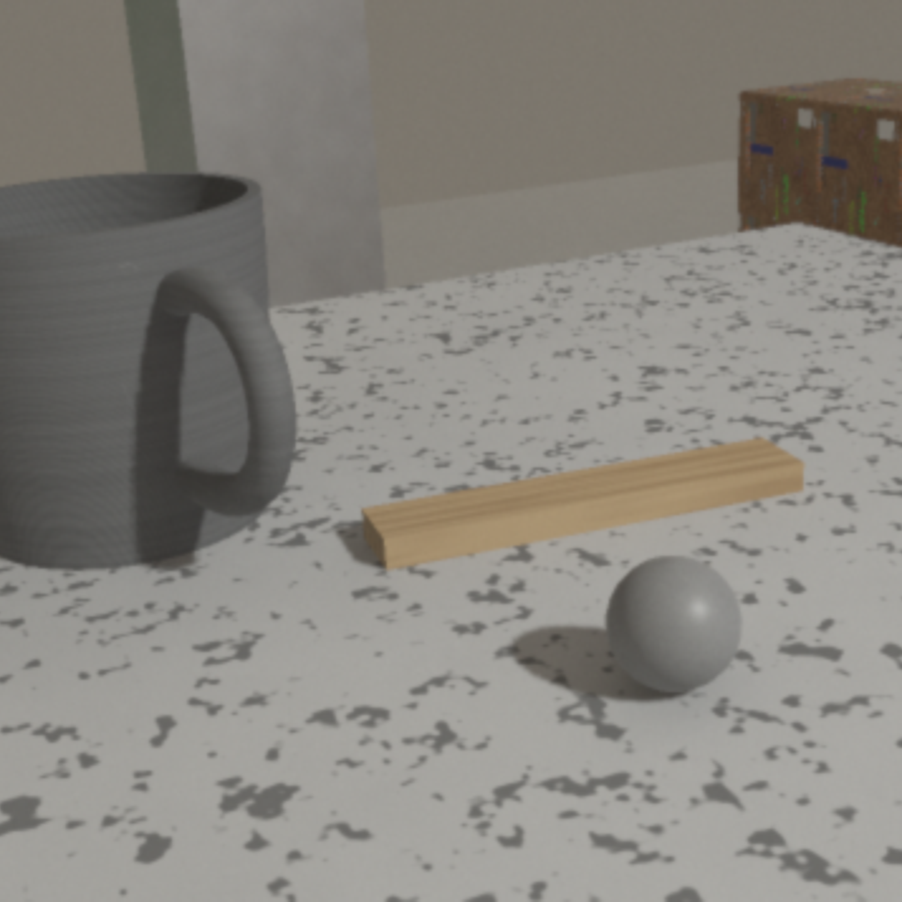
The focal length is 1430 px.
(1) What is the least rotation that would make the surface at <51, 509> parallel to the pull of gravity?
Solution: 7 degrees
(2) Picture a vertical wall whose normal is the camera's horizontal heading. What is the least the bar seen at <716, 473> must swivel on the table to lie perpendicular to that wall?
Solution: 73 degrees
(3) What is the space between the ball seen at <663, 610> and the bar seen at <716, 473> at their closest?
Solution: 6.0 centimetres
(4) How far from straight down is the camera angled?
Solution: 70 degrees
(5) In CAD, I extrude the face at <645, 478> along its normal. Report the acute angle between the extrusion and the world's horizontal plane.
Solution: 88 degrees
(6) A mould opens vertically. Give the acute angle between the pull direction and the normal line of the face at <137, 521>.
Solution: 83 degrees
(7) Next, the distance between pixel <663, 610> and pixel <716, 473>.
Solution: 10.0 centimetres
